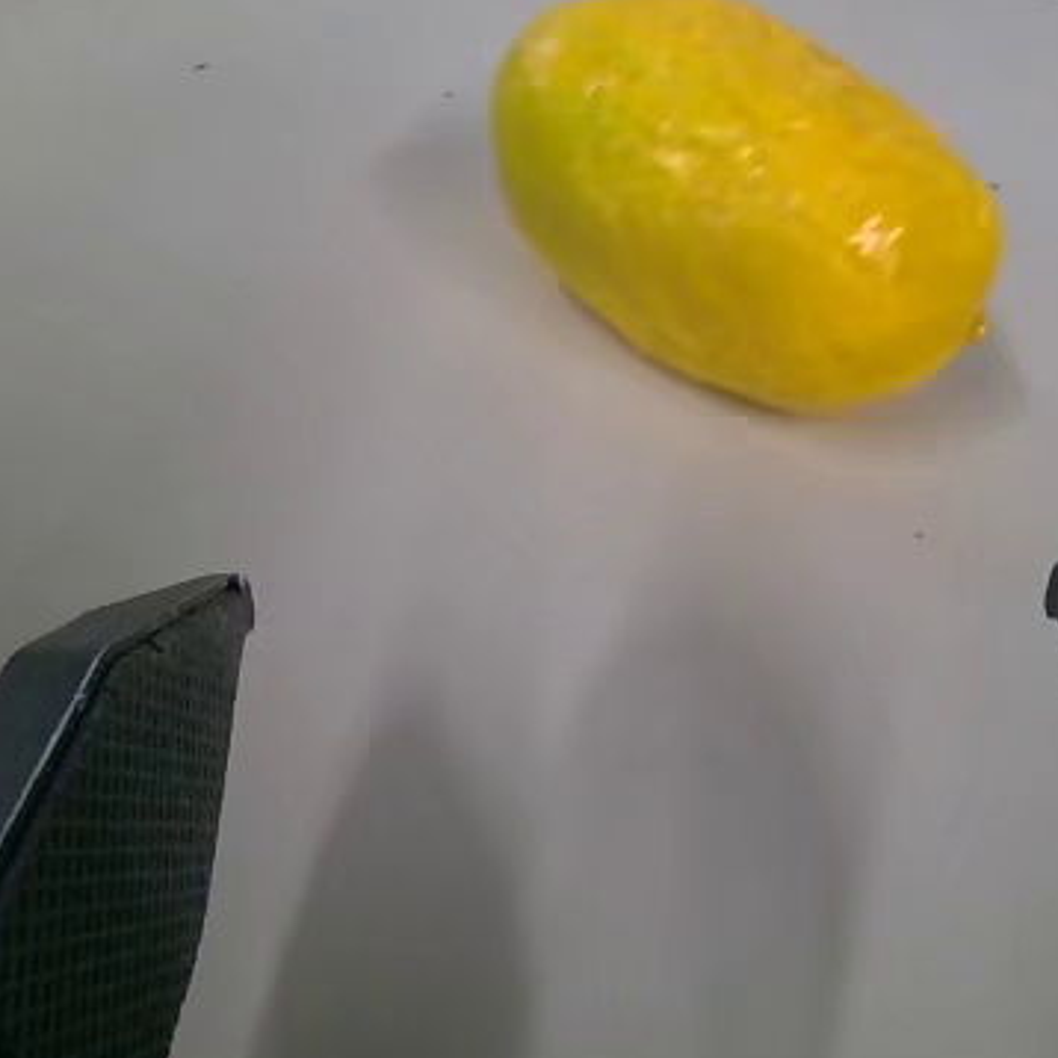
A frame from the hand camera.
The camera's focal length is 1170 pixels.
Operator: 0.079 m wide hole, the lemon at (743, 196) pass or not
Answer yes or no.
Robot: yes
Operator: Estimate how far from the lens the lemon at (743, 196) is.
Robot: Approximately 14.7 cm.
